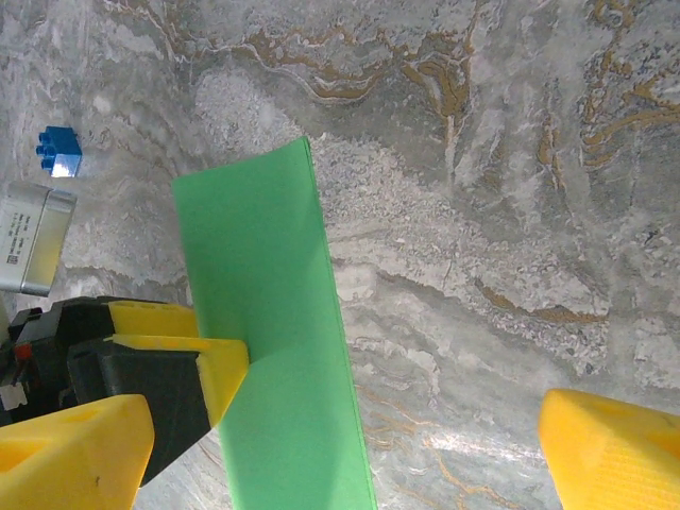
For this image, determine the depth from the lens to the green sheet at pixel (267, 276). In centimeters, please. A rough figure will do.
The depth is 21 cm.
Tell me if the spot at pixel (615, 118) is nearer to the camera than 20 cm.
yes
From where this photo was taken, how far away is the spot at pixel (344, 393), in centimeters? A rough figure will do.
About 19 cm.
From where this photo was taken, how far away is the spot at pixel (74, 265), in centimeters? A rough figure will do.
Roughly 41 cm from the viewpoint.
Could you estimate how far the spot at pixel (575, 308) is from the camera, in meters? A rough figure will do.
The depth is 0.12 m.
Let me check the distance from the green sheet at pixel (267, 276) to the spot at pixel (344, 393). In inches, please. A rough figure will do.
It's about 3 in.
